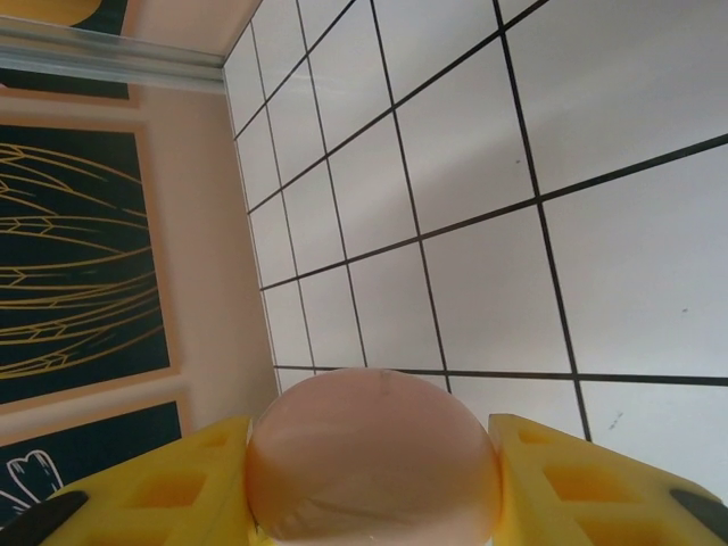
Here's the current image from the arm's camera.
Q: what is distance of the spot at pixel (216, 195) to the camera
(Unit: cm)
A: 63.1
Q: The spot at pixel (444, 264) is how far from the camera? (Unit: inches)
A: 12.4
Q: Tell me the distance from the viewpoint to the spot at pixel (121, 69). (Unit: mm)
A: 571
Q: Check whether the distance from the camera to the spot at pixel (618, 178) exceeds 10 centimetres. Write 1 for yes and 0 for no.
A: 1
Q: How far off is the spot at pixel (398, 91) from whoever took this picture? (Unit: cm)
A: 33.0
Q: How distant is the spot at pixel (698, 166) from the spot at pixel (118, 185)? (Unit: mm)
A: 591
